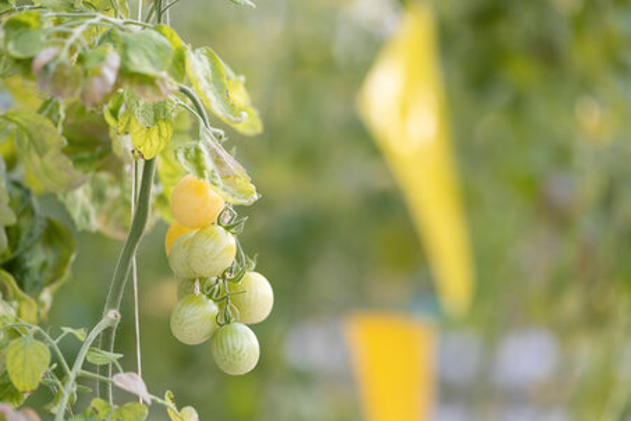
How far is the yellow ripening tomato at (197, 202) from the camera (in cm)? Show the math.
Edges: (170, 202), (225, 202)
Physical span: about 3.3 cm
Span in pixels = 225 - 170 = 55 px
Focal length: about 1800 px
Depth = focal length * physical span / span in pixels = 1800 * 3.3 / 55 = 108.0 cm
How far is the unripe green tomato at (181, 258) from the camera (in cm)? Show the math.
Edges: (187, 232), (187, 279)
Physical span: about 2.8 cm
Span in pixels = 279 - 232 = 47 px
Depth = focal length * physical span / span in pixels = 1800 * 2.8 / 47 = 107.2 cm
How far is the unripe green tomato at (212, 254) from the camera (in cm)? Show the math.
Edges: (212, 224), (212, 276)
Physical span: about 3.0 cm
Span in pixels = 276 - 224 = 52 px
Depth = focal length * physical span / span in pixels = 1800 * 3.0 / 52 = 103.8 cm
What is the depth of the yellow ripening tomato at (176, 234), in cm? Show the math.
Edges: (167, 255), (194, 229)
Physical span: about 2.4 cm
Span in pixels = sqrt((194 - 167)^2 + (255 - 229)^2) = 37 px
Depth = focal length * physical span / span in pixels = 1800 * 2.4 / 37 = 116.8 cm
